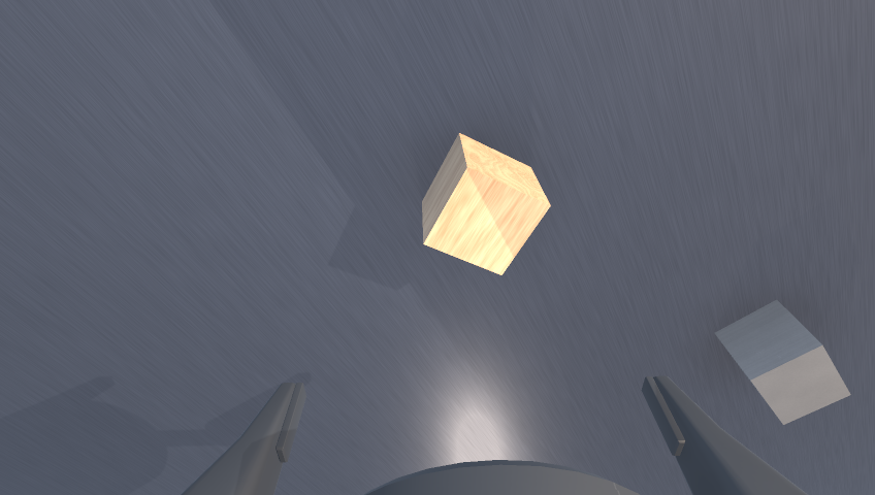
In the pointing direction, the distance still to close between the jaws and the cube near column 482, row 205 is 7.0 centimetres.
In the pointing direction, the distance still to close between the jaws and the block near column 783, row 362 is 8.1 centimetres.
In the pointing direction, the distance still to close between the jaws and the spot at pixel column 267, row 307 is 10.8 centimetres.
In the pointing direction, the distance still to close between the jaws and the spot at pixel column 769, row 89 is 11.4 centimetres.
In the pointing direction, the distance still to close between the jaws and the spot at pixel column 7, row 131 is 10.1 centimetres.
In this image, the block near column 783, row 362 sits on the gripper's right.
